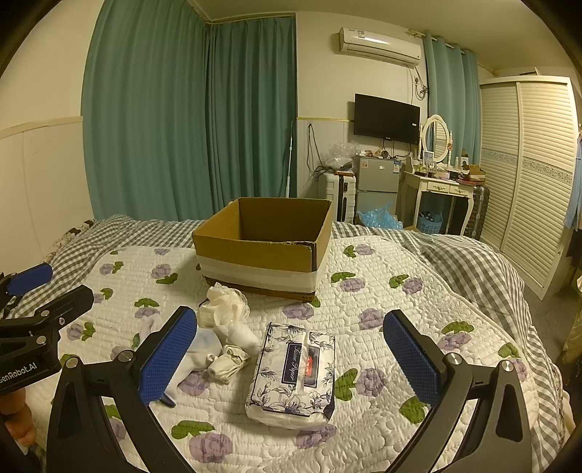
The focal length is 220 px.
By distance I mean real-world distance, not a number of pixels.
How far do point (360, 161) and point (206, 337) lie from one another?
6.077 ft

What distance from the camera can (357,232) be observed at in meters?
0.577

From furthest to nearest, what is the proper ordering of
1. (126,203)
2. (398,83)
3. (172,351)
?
(398,83) → (126,203) → (172,351)

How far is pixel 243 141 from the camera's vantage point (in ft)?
6.870

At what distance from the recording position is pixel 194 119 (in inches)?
66.10

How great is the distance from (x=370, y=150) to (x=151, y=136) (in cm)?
194.6

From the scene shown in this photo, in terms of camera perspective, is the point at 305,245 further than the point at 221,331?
Yes

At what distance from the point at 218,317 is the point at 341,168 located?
5.852 feet

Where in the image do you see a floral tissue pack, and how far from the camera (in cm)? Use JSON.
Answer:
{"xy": [293, 374], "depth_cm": 20.3}

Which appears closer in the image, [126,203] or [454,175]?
[126,203]

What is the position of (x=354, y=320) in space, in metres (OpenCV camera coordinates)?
(0.102, 0.120, 0.333)

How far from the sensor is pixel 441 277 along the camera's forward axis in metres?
0.357

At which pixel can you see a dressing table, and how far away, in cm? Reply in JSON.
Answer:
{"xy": [439, 189], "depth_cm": 174.9}

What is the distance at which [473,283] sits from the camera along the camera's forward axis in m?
0.281

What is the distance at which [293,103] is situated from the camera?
1925 millimetres

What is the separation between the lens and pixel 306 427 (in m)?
0.169

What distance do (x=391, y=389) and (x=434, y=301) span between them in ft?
0.598

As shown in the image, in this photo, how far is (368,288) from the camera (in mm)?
392

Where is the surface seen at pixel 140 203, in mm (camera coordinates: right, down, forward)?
(-919, -249, 1146)
